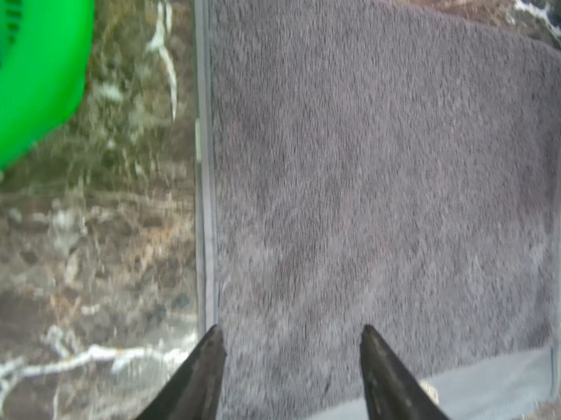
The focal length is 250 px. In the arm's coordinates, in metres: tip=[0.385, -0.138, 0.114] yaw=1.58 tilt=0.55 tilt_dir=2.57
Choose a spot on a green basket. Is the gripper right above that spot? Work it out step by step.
Green basket: pixel (2, 90)
Spot straight below the gripper: (244, 265)
Error right in the image ≈ -0.086 m
Error up in the image ≈ 0.081 m
Image right, in the arm's axes = (cos(yaw), sin(yaw)) = (cos(1.58), sin(1.58)) = (-0.009, 1.000)
Image up, in the arm's axes = (-sin(yaw), cos(yaw)) = (-1.000, -0.009)
Move = error right * image right + error up * image up = -0.086 * (-0.009, 1.000) + 0.081 * (-1.000, -0.009) = (-0.080, -0.087) m
New position = tip + move = (0.385, -0.138) + (-0.080, -0.087) = (0.305, -0.225) m
Length of the move = sqrt((-0.080)^2 + (-0.087)^2) = 0.118 m
Lined up (within 0.02 m)? 0.118 >= 0.02, so no
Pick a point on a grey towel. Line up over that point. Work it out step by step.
Grey towel: pixel (395, 116)
Spot straight below the gripper: (244, 265)
Error right in the image ≈ 0.136 m
Error up in the image ≈ 0.117 m
Image right, in the arm's axes = (cos(yaw), sin(yaw)) = (cos(1.58), sin(1.58)) = (-0.009, 1.000)
Image up, in the arm's axes = (-sin(yaw), cos(yaw)) = (-1.000, -0.009)
Move = error right * image right + error up * image up = 0.136 * (-0.009, 1.000) + 0.117 * (-1.000, -0.009) = (-0.118, 0.135) m
New position = tip + move = (0.385, -0.138) + (-0.118, 0.135) = (0.267, -0.003) m
Length of the move = sqrt((-0.118)^2 + 0.135^2) = 0.179 m
Lined up to begin with (within 0.02 m)? 0.179 >= 0.02, so no
